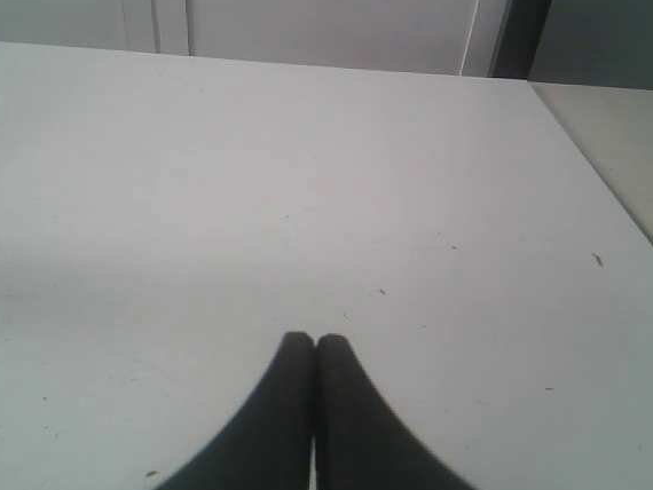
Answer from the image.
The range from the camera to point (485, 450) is 29.1 cm.
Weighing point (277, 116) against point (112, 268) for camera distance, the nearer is point (112, 268).
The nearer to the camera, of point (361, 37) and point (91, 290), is point (91, 290).
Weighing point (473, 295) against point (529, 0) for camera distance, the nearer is point (473, 295).
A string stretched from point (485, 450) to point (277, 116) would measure 39.0 cm.
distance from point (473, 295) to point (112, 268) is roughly 24.1 cm
